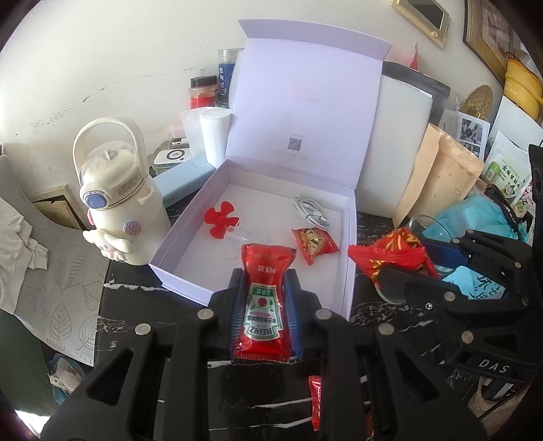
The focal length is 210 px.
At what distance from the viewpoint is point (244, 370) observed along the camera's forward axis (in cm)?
18.5

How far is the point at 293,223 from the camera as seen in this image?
1.082 feet

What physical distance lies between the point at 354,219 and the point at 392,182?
0.123 m

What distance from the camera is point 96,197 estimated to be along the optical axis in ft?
0.492

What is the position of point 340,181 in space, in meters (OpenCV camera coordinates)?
(0.121, -0.058, 0.314)

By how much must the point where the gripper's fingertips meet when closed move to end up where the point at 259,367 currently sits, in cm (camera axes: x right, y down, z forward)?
(-0.5, 13.2, 5.9)

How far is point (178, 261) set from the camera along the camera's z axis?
264mm

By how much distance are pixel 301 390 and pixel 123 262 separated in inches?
11.77

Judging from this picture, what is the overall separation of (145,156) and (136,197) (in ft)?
0.149

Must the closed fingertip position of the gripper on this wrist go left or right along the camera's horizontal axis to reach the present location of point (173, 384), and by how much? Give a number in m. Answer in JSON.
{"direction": "left", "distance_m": 0.025}

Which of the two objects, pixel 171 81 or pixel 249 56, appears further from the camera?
pixel 171 81

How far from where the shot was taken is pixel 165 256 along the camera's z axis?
23.3 cm

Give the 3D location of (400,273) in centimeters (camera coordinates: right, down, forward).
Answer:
(7.8, 3.2, 9.8)

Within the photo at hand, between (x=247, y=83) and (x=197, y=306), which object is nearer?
(x=197, y=306)

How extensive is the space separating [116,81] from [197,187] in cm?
38.0

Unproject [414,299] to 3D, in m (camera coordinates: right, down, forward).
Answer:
(0.084, 0.045, 0.088)

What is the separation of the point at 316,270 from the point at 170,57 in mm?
530

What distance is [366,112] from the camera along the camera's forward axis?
0.851ft

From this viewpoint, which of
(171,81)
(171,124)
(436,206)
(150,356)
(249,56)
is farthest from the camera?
(171,124)

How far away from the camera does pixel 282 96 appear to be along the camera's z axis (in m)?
0.283

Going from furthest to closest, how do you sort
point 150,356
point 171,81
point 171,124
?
point 171,124
point 171,81
point 150,356

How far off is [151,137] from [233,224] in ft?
1.289

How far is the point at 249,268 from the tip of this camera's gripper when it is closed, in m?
0.012

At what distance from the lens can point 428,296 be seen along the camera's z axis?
0.079 m

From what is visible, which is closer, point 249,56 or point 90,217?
point 90,217

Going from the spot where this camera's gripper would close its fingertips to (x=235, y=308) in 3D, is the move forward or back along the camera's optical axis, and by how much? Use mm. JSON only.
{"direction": "back", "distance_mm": 49}

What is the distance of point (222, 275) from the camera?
0.262 metres
